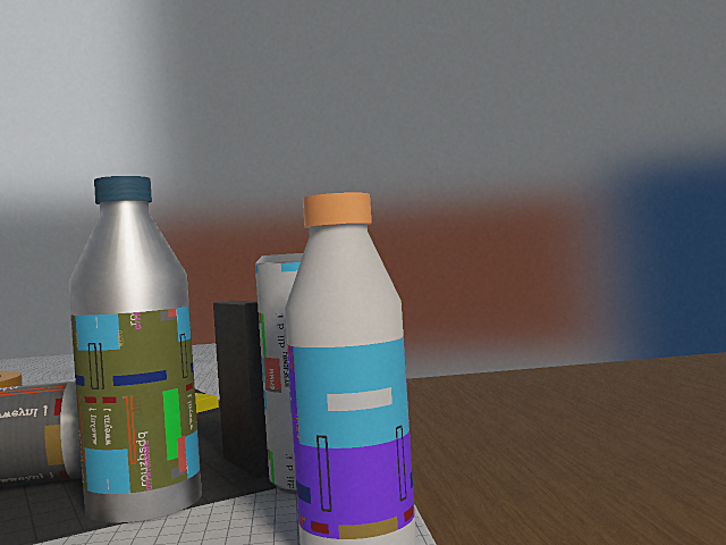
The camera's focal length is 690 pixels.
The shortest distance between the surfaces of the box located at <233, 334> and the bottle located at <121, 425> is 3.3 cm.
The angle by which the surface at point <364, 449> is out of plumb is 0 degrees.
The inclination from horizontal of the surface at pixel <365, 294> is 68 degrees.
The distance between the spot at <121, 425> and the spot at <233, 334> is 9.8 cm.
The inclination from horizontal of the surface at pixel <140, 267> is 63 degrees.
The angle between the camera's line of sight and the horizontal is 1 degree.
